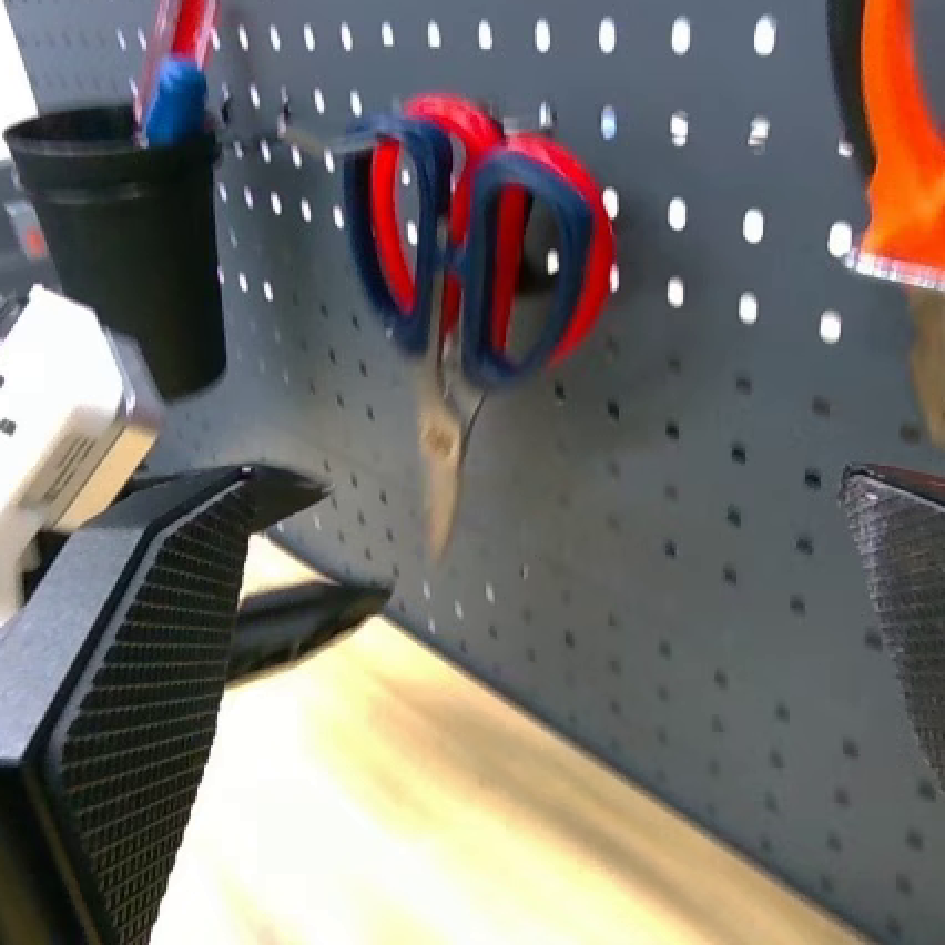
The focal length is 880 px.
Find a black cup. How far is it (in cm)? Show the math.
Position in the image: (123, 207)
Endpoints: (58, 275), (215, 219)
Span in the image = sqrt((215 - 58)^2 + (275 - 219)^2) = 167 px
Real span: about 6.3 cm
Depth = focal length * real span / span in the image = 880 * 6.3 / 167 = 33.2 cm
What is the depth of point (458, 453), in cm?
34.2
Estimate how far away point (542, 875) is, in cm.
33.6
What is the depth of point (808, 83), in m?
0.19
